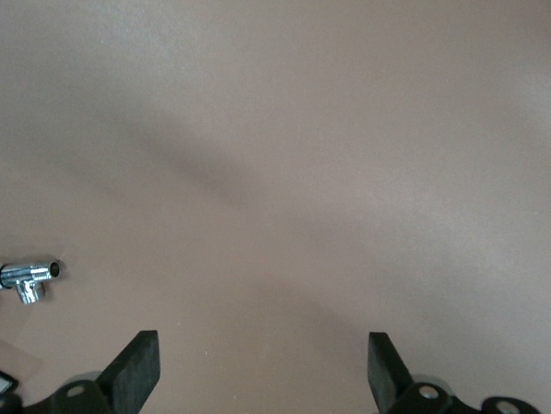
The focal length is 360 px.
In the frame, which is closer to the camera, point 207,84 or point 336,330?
point 207,84

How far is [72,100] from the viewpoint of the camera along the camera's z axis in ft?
1.047

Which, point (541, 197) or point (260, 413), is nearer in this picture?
point (541, 197)

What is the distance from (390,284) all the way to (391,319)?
38 mm

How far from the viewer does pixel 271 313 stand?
35.3 centimetres

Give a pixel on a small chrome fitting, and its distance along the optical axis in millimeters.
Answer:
[26,277], 331 millimeters

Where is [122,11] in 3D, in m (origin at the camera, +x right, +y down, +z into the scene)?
(-0.128, -0.164, 0.305)

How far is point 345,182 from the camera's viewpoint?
32.8 centimetres

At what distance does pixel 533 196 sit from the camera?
0.328 meters

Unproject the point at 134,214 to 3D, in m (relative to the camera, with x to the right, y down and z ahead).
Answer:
(-0.131, 0.007, 0.337)

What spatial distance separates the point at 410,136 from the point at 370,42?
0.088 meters

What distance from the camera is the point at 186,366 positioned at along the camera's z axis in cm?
36.6

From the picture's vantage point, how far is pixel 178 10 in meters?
0.304

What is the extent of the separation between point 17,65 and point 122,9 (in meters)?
0.103

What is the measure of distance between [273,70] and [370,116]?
9.5 cm

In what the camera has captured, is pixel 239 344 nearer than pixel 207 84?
No

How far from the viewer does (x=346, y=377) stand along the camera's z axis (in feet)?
1.200

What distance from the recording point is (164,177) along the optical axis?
13.01 inches
